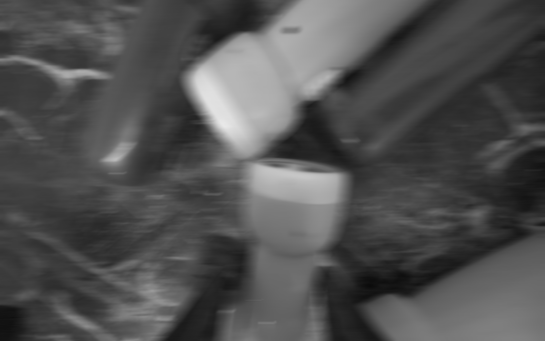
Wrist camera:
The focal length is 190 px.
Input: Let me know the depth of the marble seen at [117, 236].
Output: 0.131 m
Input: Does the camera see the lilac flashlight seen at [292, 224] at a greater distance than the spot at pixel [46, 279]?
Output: No
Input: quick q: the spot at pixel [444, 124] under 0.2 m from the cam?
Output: Yes
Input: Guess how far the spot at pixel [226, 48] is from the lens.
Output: 0.071 m
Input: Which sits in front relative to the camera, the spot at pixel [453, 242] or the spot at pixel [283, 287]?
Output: The spot at pixel [283, 287]
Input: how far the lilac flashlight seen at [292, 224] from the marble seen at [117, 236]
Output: 0.129 m
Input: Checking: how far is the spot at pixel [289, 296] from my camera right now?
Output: 0.081 m
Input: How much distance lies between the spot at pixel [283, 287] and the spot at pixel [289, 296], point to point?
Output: 0.005 m
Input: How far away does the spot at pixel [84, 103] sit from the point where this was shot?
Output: 0.124 m
